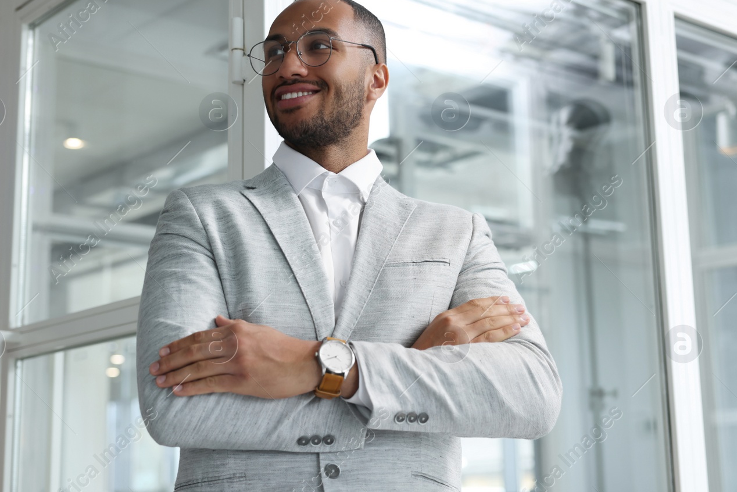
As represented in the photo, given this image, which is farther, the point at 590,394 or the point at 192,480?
the point at 590,394

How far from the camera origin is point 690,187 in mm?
3108

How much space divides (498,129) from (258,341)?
3210 millimetres

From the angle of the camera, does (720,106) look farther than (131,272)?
Yes

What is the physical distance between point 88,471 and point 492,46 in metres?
1.96

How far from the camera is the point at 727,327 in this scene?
12.2ft

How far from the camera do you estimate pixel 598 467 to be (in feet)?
12.5

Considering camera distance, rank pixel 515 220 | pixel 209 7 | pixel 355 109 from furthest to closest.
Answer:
1. pixel 515 220
2. pixel 209 7
3. pixel 355 109

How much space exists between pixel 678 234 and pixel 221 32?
1427 millimetres

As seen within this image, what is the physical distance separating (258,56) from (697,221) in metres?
1.92

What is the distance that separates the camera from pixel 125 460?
3.31 meters

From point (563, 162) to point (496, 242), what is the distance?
0.65 meters

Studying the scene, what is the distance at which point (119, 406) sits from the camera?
263cm

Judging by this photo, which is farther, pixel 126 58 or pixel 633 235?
pixel 633 235

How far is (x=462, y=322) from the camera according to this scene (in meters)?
1.37

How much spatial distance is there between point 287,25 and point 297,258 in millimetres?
449

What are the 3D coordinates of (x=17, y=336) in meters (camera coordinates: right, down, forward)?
(-1.06, 0.27, 2.62)

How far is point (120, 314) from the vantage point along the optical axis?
2169mm

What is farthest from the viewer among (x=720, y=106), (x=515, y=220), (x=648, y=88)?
(x=515, y=220)

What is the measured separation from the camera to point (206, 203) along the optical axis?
1446mm

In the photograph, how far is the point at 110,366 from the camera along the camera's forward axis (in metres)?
2.42

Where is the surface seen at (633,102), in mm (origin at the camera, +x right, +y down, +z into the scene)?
(822, -448, 2771)

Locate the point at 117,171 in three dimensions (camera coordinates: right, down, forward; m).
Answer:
(-0.70, -0.21, 2.42)
